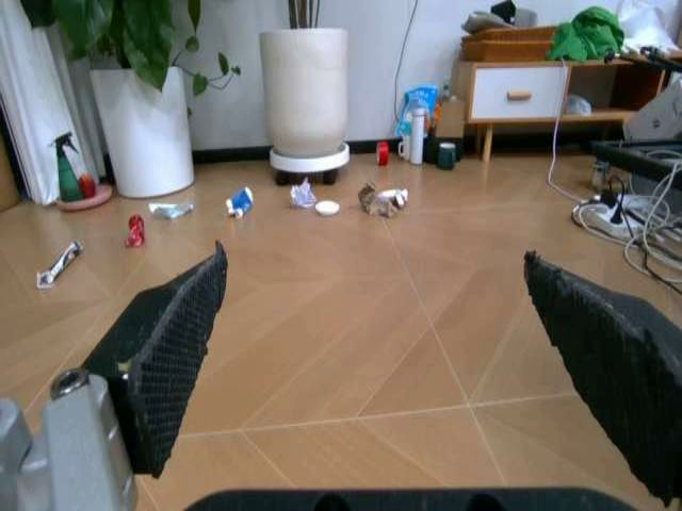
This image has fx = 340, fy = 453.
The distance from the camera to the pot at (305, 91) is 147 cm.
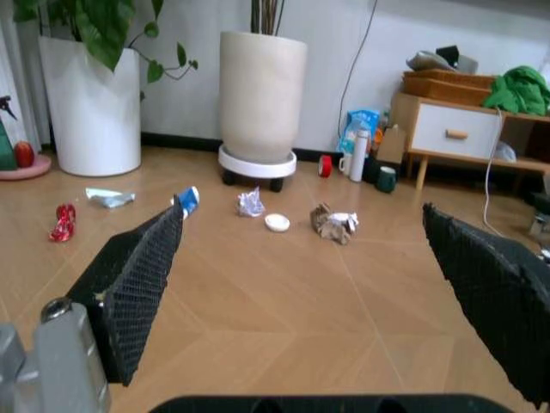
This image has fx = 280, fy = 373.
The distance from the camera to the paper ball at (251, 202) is 108 cm.
